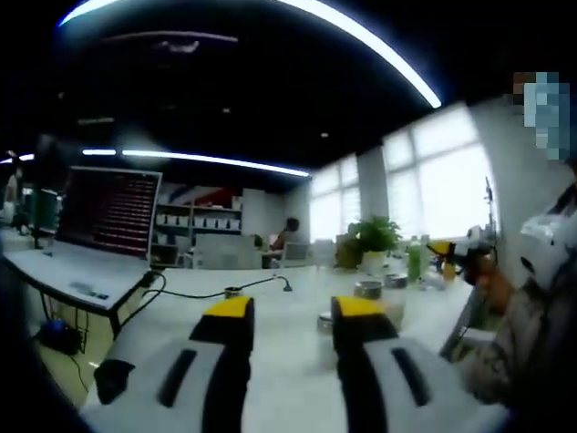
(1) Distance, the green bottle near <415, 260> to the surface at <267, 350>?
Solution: About 715 millimeters.
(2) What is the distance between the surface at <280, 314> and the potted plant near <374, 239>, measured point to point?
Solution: About 827 millimeters.
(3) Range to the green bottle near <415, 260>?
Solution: About 680 millimeters.
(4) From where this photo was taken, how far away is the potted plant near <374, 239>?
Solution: About 1075 millimeters.
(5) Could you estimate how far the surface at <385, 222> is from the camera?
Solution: About 1094 millimeters.
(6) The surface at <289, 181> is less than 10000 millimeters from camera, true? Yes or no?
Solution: Yes.
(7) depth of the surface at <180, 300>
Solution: About 485 millimeters.
